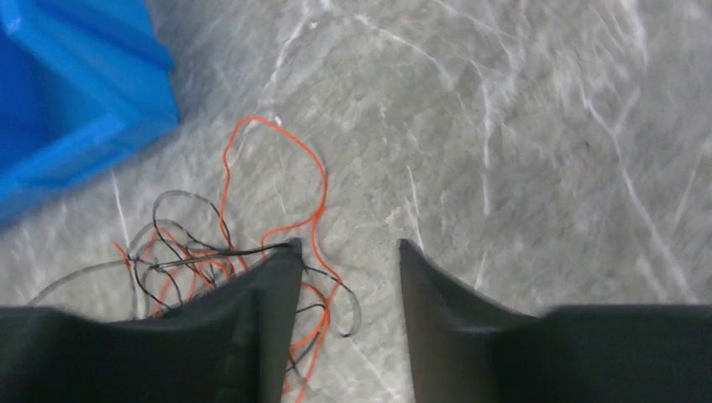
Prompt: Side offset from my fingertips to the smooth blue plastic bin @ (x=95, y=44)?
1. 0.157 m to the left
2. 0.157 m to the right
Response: 1

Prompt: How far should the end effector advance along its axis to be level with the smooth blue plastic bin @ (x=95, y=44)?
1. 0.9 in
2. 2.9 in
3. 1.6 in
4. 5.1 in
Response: 4

